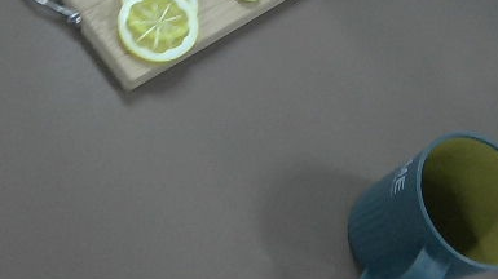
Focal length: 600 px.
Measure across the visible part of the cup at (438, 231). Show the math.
Physical size: about 7.2 cm
Edges: (411, 159), (456, 277)
Size in the image = sqrt((456 - 411)^2 + (277 - 159)^2) = 126 px
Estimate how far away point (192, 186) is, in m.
0.41
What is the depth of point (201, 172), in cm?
41.7
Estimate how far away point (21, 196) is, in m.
0.38
